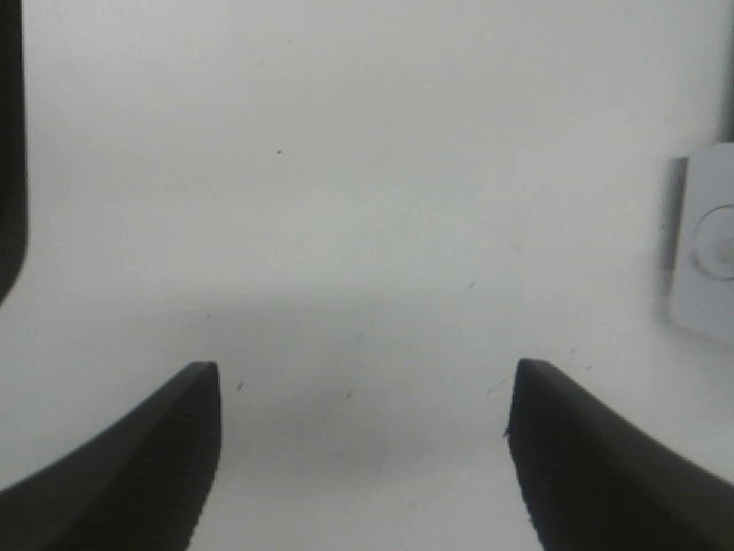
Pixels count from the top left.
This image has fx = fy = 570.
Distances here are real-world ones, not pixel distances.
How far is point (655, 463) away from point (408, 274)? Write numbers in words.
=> twenty-one centimetres
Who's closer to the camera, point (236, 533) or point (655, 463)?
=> point (655, 463)
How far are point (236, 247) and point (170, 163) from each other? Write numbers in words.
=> five centimetres
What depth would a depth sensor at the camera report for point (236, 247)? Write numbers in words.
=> twenty-six centimetres
